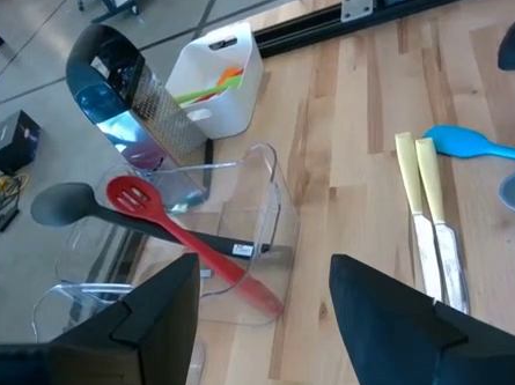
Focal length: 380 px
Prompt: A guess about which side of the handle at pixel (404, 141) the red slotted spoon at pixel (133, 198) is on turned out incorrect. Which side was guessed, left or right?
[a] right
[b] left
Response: [a]

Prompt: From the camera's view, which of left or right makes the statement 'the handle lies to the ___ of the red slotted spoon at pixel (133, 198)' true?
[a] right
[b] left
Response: [a]

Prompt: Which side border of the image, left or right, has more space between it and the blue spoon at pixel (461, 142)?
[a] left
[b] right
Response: [a]

